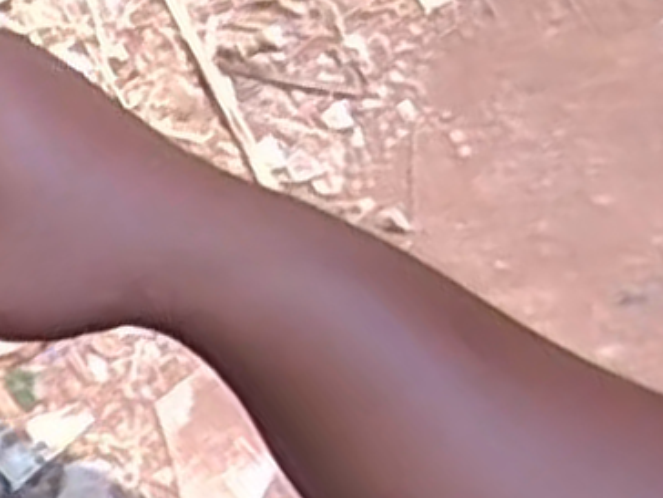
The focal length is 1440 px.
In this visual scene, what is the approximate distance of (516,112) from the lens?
113.5 cm

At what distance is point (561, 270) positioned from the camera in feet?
3.48

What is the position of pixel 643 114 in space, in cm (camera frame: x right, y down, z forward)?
(23.8, -10.5, 113.6)

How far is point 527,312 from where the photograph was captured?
1.05 metres

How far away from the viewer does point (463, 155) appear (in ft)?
3.62

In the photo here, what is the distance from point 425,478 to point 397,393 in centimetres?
2.3

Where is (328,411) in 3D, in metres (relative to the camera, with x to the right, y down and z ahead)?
(-0.001, 0.043, 0.389)

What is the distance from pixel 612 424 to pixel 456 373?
4.3 cm

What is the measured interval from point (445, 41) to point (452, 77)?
4.7 cm

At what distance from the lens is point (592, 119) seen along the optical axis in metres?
1.13

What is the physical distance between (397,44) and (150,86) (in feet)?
0.69

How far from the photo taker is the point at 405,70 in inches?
45.20

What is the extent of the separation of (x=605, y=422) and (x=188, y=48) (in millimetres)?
761

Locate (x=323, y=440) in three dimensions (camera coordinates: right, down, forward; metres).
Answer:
(-0.003, 0.051, 0.392)

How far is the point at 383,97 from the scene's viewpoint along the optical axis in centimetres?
112.9

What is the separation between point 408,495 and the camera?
1.268 feet

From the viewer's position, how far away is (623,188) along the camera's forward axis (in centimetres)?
109.3
